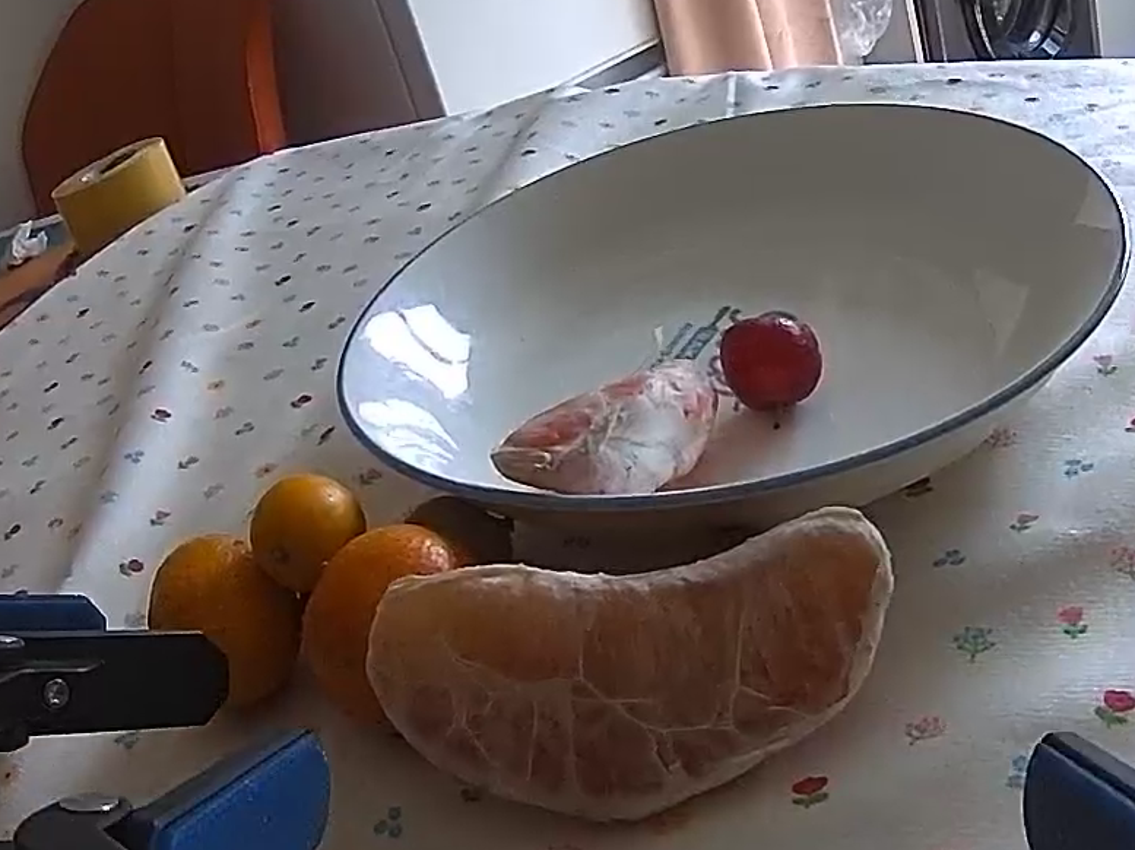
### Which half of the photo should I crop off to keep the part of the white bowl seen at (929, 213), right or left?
left

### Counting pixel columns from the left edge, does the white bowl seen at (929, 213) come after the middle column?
yes

